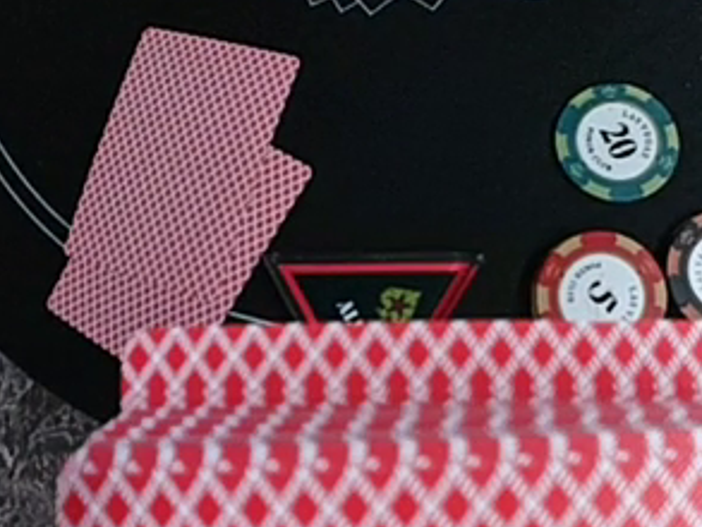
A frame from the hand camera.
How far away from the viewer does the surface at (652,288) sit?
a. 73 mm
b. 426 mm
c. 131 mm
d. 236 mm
d
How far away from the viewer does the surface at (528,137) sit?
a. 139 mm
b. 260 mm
b
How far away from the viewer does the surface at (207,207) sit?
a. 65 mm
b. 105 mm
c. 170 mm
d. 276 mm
d
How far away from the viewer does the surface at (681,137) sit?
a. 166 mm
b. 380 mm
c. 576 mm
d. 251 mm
d
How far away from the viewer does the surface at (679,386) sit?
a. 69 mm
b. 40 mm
a
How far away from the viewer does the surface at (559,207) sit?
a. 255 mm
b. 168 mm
a
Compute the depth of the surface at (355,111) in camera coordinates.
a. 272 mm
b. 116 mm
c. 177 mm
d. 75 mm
a
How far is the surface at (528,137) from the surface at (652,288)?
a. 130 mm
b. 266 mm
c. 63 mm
c
